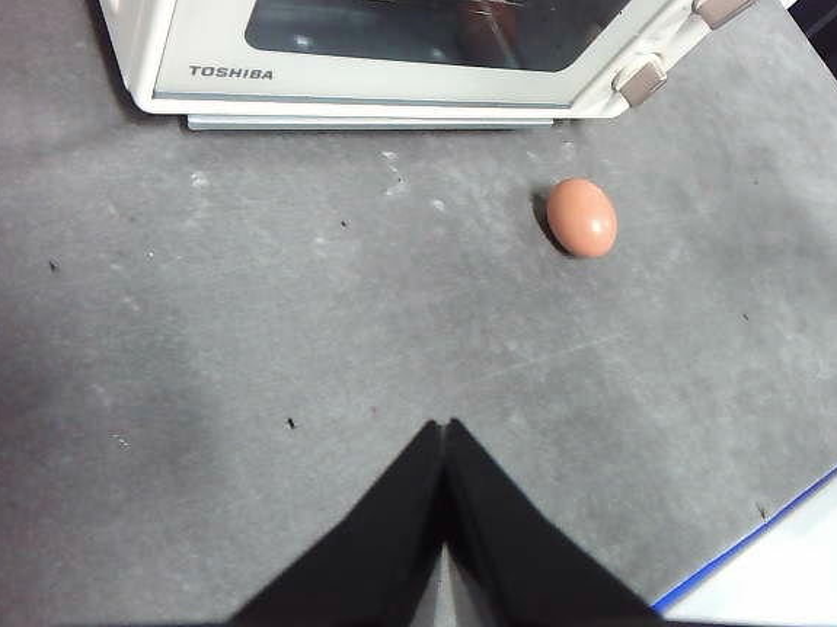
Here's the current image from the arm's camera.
To aim the arm at the cream TOSHIBA toaster oven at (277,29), jog it 7.8 cm left and 7.1 cm up.
The horizontal offset in the image from the tool tip to the egg at (581,213) is 9.1 cm right.
The axial distance from the jaws to the egg at (581,213) is 32.8 cm.
